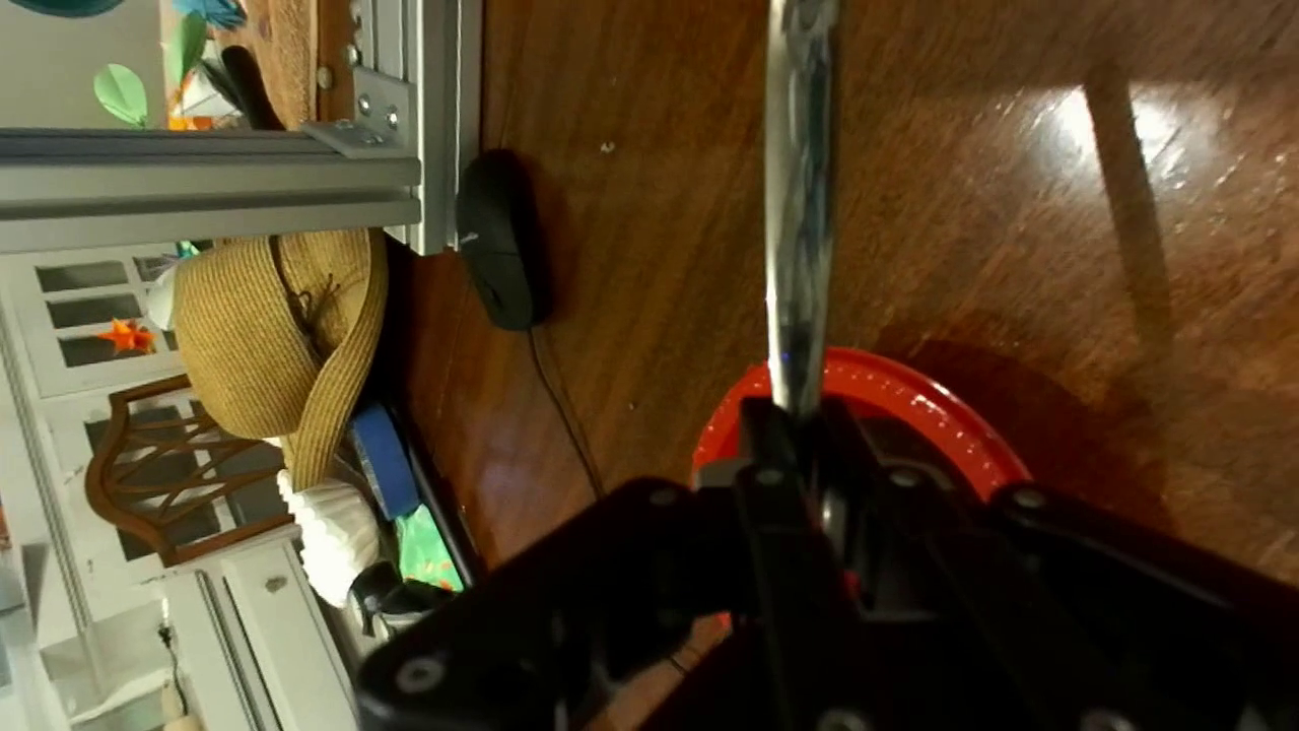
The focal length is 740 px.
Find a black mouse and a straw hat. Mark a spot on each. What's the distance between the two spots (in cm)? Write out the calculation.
Black mouse: pixel (502, 252), depth ≈ 41.7 cm
Straw hat: pixel (281, 295), depth ≈ 55.3 cm
Offset across the image ≈ 19.2 cm
Depth offset = 55.3 - 41.7 = 13.6 cm
Straight-line distance = sqrt(offset across the image^2 + depth offset^2) = sqrt(19.2^2 + 13.6^2) = 23.5 cm
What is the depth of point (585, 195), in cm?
39.4
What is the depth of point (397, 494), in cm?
59.7
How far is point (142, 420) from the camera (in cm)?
166.9
